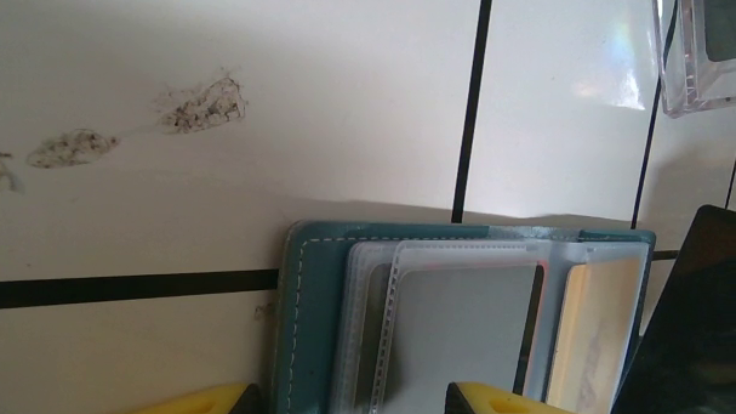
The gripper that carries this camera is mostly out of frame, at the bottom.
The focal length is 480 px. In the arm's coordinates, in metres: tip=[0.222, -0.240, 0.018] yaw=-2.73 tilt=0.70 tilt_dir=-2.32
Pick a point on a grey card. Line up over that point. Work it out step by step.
Grey card: pixel (460, 322)
Spot straight below the gripper: (343, 396)
Error right in the picture ~ 0.033 m
Error up in the picture ~ 0.008 m
Picture right, in the arm's axes = (cos(yaw), sin(yaw)) = (cos(-2.73), sin(-2.73)) = (-0.916, -0.400)
Picture up, in the arm's axes = (-sin(yaw), cos(yaw)) = (0.400, -0.916)
Move = error right * picture right + error up * picture up = 0.033 * (-0.916, -0.400) + 0.008 * (0.400, -0.916) = (-0.027, -0.021) m
Target = tip + move = (0.222, -0.240) + (-0.027, -0.021) = (0.195, -0.261) m
Length of the move = sqrt((-0.027)**2 + (-0.021)**2) = 0.034 m
Already lined up (within 0.02 m)? 0.034 >= 0.02, so no
